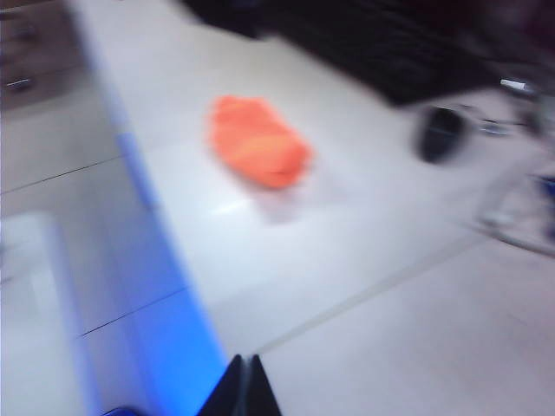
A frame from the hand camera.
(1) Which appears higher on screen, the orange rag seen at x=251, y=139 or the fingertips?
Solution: In the image, the orange rag seen at x=251, y=139 appears higher than the fingertips.
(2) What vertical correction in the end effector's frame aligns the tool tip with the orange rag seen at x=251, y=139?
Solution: Shift 4.2 inches down.
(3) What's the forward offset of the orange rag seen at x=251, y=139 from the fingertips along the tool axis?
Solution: 16.2 inches along the approach axis.
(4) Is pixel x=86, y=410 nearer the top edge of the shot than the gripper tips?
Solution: No.
